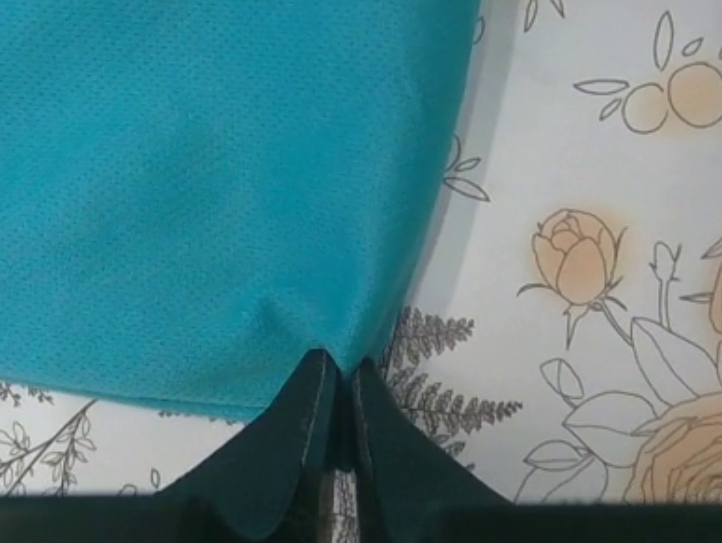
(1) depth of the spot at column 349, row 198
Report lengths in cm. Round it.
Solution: About 15 centimetres.
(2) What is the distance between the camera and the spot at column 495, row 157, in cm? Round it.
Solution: About 15 centimetres.
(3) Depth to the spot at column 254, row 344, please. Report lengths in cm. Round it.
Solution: About 15 centimetres.
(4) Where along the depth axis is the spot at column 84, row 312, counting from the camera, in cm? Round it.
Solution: About 16 centimetres.
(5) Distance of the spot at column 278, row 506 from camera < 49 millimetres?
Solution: No.
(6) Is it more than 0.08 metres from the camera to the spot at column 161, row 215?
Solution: Yes.
